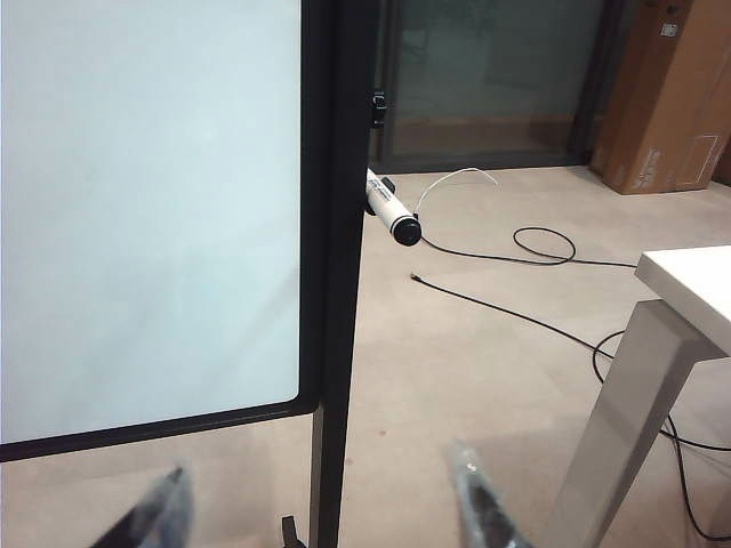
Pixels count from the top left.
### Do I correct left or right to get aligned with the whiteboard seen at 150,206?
left

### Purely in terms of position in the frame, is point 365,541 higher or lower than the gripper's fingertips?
lower

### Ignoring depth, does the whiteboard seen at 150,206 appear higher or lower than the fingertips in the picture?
higher

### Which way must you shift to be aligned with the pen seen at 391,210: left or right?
right

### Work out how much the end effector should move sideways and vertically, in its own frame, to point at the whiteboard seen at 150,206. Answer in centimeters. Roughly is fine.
left: 12 cm, down: 4 cm

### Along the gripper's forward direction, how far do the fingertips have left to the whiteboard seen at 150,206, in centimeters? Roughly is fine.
~20 cm

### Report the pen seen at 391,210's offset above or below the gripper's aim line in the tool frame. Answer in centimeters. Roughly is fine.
down: 3 cm

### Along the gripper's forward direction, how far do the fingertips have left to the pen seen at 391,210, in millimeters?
~189 mm

